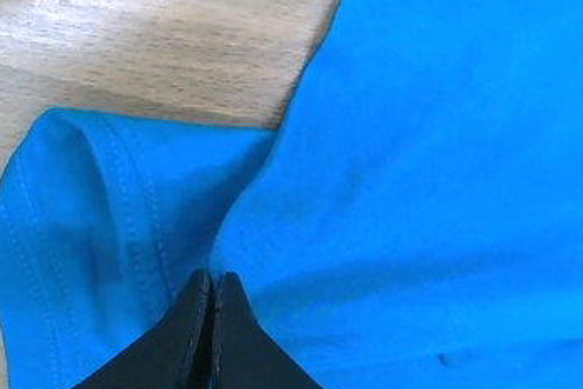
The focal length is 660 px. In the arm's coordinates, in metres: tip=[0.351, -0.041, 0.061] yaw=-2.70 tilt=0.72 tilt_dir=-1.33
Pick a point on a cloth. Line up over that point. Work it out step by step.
Cloth: pixel (528, 222)
Where the gripper would land: (197, 251)
Error right in the image ~ 0.103 m
Error up in the image ~ 0.003 m
Image right, in the arm's axes = (cos(yaw), sin(yaw)) = (cos(-2.70), sin(-2.70)) = (-0.904, -0.427)
Image up, in the arm's axes = (-sin(yaw), cos(yaw)) = (0.427, -0.904)
Move = error right * image right + error up * image up = 0.103 * (-0.904, -0.427) + 0.003 * (0.427, -0.904) = (-0.092, -0.047) m
Goal = tip + move = (0.351, -0.041) + (-0.092, -0.047) = (0.259, -0.088) m
Length of the move = sqrt((-0.092)**2 + (-0.047)**2) = 0.103 m
Lined up before moving (within 0.02 m)? 0.103 >= 0.02, so no
